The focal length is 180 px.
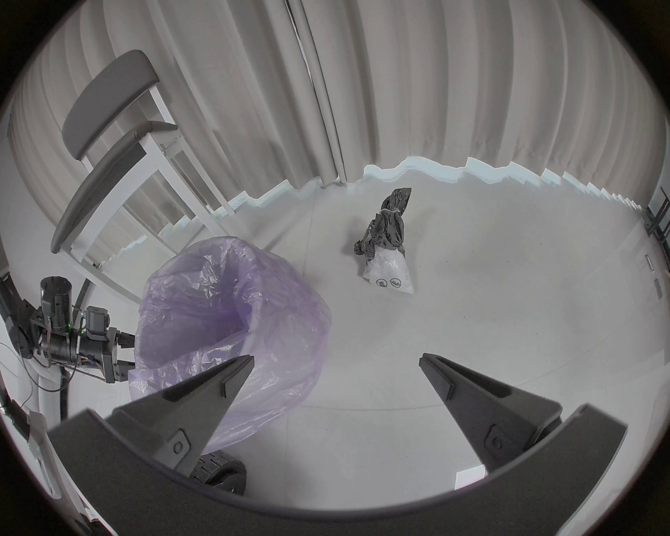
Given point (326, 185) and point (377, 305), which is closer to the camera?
point (377, 305)

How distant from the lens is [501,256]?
35.3 cm

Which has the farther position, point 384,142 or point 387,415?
point 384,142

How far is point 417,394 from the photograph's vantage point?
26.0 cm

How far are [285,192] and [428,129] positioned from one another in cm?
59.8

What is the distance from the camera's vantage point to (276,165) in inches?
25.87

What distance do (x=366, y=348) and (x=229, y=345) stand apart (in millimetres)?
264

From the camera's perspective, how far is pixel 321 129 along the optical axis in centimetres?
46.5

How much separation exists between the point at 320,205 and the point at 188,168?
1.913 ft

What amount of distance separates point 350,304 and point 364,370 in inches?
5.46

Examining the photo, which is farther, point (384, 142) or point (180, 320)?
point (384, 142)

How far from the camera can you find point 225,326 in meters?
0.275

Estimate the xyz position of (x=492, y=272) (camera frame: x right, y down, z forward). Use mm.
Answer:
(369, 8, 341)

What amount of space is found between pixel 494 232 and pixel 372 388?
50.1cm

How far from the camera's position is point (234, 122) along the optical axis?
45.9 cm

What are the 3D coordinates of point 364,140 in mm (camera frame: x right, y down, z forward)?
(98, -434, 527)

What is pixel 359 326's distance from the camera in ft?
1.171

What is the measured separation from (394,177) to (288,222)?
16.63 inches

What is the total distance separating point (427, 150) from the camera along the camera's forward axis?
54.2 centimetres

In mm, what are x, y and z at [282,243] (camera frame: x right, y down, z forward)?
(-161, -79, 544)

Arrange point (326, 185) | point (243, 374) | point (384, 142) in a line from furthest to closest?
1. point (326, 185)
2. point (384, 142)
3. point (243, 374)

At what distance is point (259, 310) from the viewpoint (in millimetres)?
149

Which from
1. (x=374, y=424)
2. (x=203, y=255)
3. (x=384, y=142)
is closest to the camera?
(x=203, y=255)
